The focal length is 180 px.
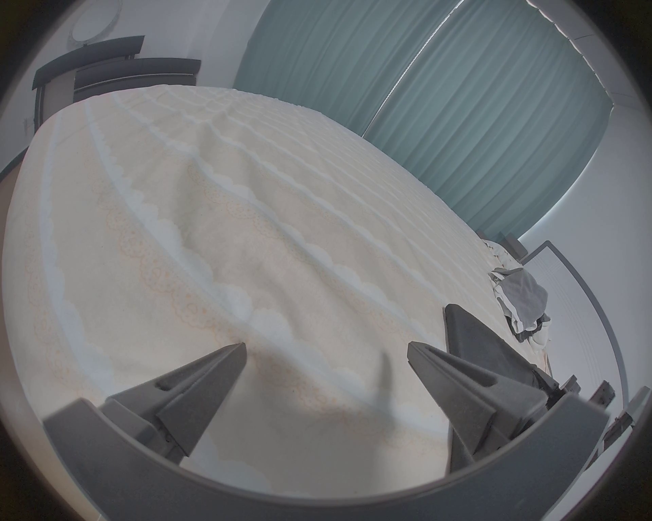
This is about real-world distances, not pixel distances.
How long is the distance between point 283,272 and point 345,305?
5.1 cm

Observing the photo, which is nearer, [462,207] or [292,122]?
[292,122]

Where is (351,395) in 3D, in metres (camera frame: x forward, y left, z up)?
(0.087, -0.016, -0.079)

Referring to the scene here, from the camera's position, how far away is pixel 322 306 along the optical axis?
0.12m

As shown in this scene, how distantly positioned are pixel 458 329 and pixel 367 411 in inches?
5.72

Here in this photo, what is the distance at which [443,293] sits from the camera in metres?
0.21

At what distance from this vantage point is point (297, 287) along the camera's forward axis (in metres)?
0.12

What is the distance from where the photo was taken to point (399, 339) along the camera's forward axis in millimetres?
130

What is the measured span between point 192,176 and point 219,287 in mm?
116

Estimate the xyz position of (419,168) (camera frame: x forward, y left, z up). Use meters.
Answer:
(1.268, -0.794, 0.776)

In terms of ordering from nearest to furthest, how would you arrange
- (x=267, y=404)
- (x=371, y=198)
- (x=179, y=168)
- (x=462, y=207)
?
(x=267, y=404) < (x=179, y=168) < (x=371, y=198) < (x=462, y=207)

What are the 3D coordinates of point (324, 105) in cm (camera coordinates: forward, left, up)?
(125.4, 1.2, 137.7)

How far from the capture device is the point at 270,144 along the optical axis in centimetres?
24.1

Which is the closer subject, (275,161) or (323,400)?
(323,400)

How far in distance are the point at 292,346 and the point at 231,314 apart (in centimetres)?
3.7

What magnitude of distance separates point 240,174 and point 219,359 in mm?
169

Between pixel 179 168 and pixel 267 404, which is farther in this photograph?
pixel 179 168

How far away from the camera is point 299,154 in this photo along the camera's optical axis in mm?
264

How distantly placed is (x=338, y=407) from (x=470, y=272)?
0.44 metres

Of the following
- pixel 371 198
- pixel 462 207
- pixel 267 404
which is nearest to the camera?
pixel 267 404

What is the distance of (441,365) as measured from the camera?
6.2 cm

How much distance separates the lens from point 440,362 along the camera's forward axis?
6.4 cm

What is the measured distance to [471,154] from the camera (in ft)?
3.33
